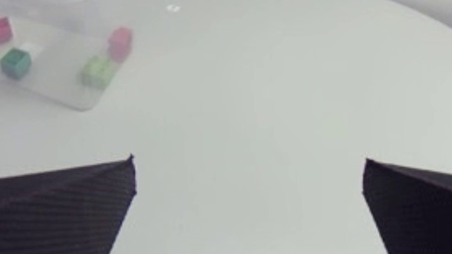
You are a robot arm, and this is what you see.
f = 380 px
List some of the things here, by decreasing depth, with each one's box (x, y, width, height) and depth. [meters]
- green cube: [81, 56, 38, 33], 0.415 m
- green cube: [0, 48, 31, 33], 0.379 m

